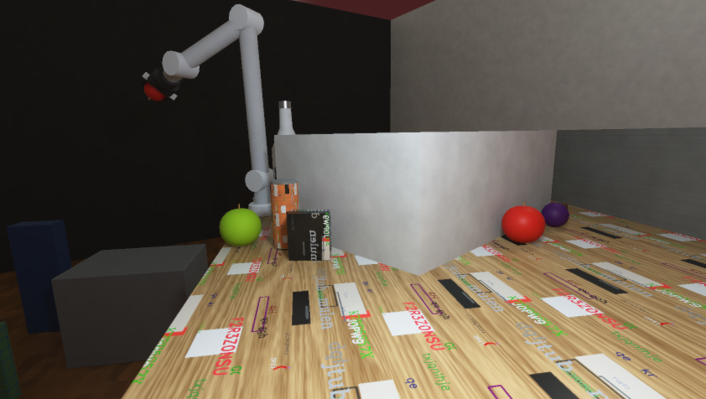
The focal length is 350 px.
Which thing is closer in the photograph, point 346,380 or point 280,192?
point 346,380

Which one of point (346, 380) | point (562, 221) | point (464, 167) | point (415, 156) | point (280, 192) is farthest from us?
point (562, 221)

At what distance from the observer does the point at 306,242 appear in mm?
613

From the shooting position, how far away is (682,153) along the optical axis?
73.2cm

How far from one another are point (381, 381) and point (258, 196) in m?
0.72

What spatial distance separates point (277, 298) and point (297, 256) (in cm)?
14.6

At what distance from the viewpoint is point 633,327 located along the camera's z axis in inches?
15.49

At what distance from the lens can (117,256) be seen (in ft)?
6.07

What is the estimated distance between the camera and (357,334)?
39.0 cm

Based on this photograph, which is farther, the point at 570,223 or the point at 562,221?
the point at 570,223

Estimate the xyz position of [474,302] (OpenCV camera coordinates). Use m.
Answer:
(0.160, 0.135, 0.458)

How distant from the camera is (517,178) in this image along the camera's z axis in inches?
30.33

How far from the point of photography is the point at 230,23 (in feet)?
2.88

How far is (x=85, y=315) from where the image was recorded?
1608 millimetres

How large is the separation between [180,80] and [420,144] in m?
0.78

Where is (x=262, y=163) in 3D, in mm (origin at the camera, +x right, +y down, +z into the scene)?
(-242, -96, 941)

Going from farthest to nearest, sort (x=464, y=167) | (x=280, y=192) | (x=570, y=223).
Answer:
1. (x=570, y=223)
2. (x=280, y=192)
3. (x=464, y=167)

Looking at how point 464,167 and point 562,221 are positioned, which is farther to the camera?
point 562,221

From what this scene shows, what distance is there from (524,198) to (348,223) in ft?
1.45

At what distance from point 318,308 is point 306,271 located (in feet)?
0.42

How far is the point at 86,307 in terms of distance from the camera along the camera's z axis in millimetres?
1602

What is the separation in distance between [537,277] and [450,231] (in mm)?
145

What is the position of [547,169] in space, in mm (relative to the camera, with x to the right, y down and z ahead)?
(502, -76, 900)
